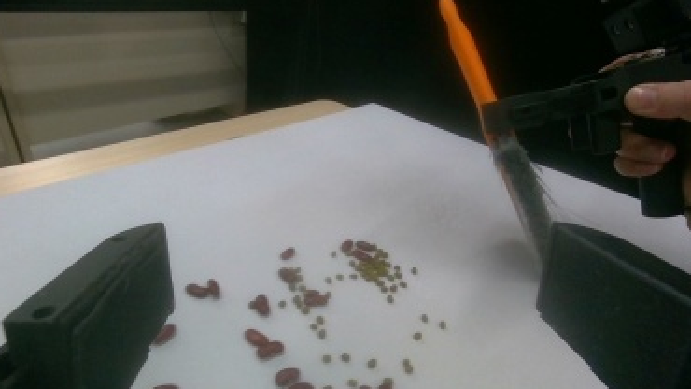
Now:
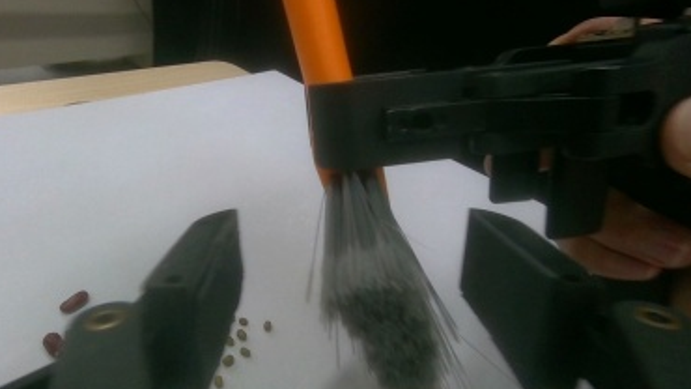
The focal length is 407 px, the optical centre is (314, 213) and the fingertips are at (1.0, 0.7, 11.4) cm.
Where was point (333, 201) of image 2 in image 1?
[496, 152]
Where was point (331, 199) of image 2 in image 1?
[494, 151]
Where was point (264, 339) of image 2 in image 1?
[413, 279]
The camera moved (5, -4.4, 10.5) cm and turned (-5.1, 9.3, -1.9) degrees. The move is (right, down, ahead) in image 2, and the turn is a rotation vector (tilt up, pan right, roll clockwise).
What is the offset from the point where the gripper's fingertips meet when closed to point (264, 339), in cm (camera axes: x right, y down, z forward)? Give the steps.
Same point in image 1: (413, 279)
Lens distortion: small
Without the rotation = (413, 279) rotated by (5.1, -9.3, 1.9) degrees = (343, 243)
Shift in y = 243 − 339 = -96 px
Pixels from centre = 243 − 213 = 30 px
Depth = (focal length × move down − pixels from centre × move ahead) ÷ shift = (407 × (-4.4) − 30 × 10.5) ÷ (-96) = (-1790.8 − 315) ÷ (-96) = -2105.8 ÷ (-96) = 21.9 cm
Right of the camera = (x − centre x) × depth ÷ focal length = (264 − 314) × 21.9 ÷ 407 = -2.7 cm
Down from the camera = (y − centre y) × depth ÷ focal length = (339 − 213) × 21.9 ÷ 407 = 6.8 cm
From the fingertips = (right, down, depth) − fingertips = (-2.7, 6.8, 21.9) − (1.0, 0.7, 11.4) = (-3.7, 6.1, 10.5) cm
Would closing now pinch that exact spot? no
